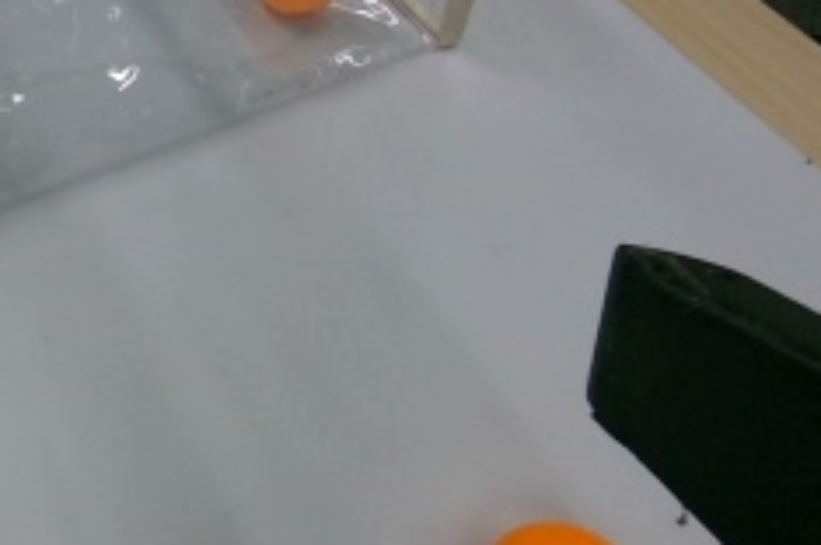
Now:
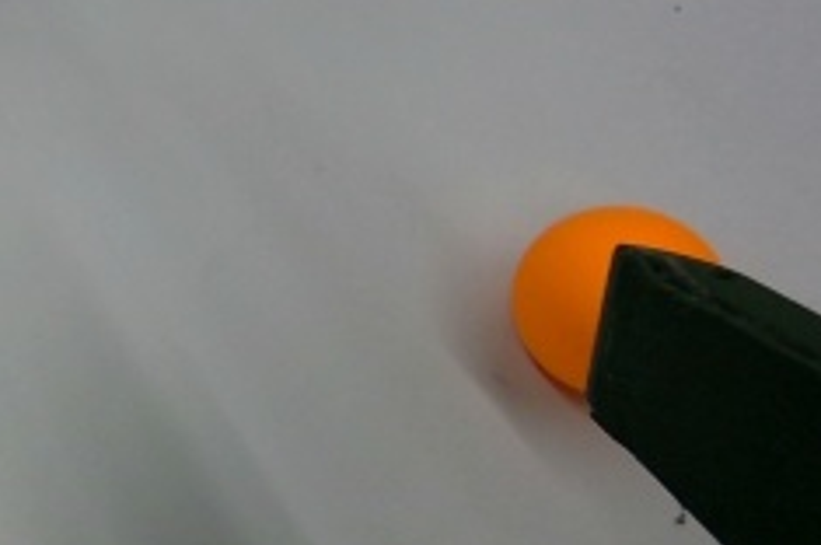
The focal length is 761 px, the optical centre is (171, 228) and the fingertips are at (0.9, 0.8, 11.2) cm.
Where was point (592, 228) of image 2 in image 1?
[551, 543]
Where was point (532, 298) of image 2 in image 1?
out of view
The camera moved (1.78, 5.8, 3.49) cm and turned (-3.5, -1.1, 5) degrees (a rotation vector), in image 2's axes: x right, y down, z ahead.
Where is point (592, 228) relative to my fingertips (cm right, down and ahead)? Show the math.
Same point in image 1: (551, 543)
Lens distortion: small
Corrected for the turn = (551, 543) rotated by (3.5, 1.1, -5) degrees = (585, 459)
Shift in y = 459 − 228 = 231 px
Pixels from centre = 459 − 228 = 231 px
Depth = (focal length × move down − pixels from centre × move ahead) ÷ shift = (761 × 5.8 − 231 × 3.49) ÷ 231 = (4413.8 − 806.19) ÷ 231 = 3607.61 ÷ 231 = 15.6 cm
Right of the camera = (x − centre x) × depth ÷ focal length = (592 − 171) × 15.6 ÷ 761 = 8.6 cm
Down from the camera = (y − centre y) × depth ÷ focal length = (228 − 228) × 15.6 ÷ 761 = 0.0 cm
Offset = (right, down, depth) − fingertips = (8.6, 0.0, 15.6) − (0.9, 0.8, 11.2) = (7.7, -0.8, 4.4) cm
Would the fingertips close on that exact spot? no
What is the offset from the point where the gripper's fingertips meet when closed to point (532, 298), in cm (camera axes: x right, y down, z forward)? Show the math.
Same point in image 1: out of view, so can't triangulate
Depth ≈ 15.7 cm
Right of the camera = (x − centre x) × depth ÷ focal length = (532 − 171) × 15.7 ÷ 761 = 7.4 cm
Down from the camera = (y − centre y) × depth ÷ focal length = (298 − 228) × 15.7 ÷ 761 = 1.4 cm
Offset = (right, down, depth) − fingertips = (7.4, 1.4, 15.7) − (0.9, 0.8, 11.2) = (6.5, 0.6, 4.5) cm
Would the fingertips close on that exact spot? no
